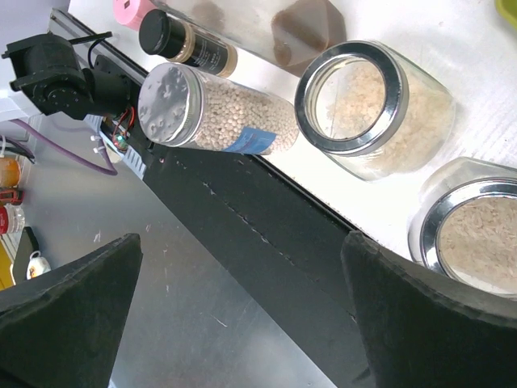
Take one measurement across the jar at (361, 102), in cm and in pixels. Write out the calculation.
Real size ≈ 10.4 cm
Opposite edges: (310, 64), (432, 155)
Size in pixels = √((432 − 310)² + (155 − 64)²) = 152 px
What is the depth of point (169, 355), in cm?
49.0
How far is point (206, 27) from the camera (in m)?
0.404
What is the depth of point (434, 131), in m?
0.229
